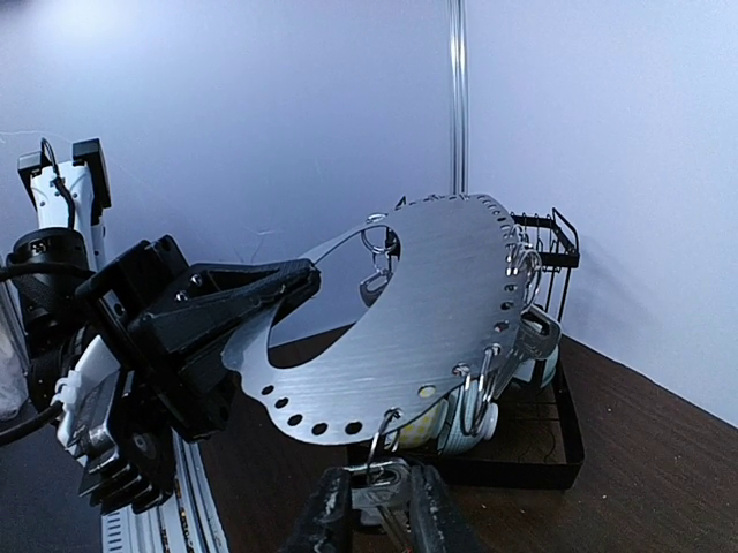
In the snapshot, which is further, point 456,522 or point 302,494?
point 302,494

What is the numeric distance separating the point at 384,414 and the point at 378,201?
0.789m

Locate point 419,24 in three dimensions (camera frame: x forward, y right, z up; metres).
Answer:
(0.759, 0.101, 0.561)

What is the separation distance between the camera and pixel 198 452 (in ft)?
1.575

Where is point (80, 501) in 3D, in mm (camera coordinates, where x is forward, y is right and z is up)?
(360, -395, -307)

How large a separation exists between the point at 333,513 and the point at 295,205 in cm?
73.2

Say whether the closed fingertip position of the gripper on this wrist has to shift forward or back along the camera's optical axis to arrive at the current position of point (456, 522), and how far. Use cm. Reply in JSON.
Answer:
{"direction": "back", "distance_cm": 3.1}

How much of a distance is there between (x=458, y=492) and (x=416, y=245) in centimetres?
38.7

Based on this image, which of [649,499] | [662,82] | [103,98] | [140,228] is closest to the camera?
[649,499]

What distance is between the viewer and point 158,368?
6.10 inches

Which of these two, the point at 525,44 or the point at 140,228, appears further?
the point at 525,44

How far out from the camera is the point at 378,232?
0.221 metres

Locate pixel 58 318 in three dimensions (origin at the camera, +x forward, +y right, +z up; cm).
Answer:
(18.6, -19.5, -2.8)

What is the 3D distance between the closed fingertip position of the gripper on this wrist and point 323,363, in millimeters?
39

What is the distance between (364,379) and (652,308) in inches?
26.43

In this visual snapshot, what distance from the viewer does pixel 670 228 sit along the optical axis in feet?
1.672

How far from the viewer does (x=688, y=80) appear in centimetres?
41.5

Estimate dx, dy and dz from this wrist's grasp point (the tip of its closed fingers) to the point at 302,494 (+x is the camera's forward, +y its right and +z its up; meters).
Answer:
(0.333, -0.090, -0.218)

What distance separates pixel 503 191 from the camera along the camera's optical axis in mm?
830

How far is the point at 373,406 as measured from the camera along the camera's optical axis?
9.0cm

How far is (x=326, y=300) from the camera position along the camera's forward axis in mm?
858

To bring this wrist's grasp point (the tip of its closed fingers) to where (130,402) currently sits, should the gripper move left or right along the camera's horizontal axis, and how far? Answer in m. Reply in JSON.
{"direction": "left", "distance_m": 0.092}

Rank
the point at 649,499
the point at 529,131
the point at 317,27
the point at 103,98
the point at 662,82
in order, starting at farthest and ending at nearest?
the point at 529,131
the point at 317,27
the point at 103,98
the point at 662,82
the point at 649,499

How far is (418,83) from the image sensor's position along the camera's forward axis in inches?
31.76

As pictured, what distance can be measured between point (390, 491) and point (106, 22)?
30.01 inches

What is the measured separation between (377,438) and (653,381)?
2.335ft

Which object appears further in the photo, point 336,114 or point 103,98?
point 336,114
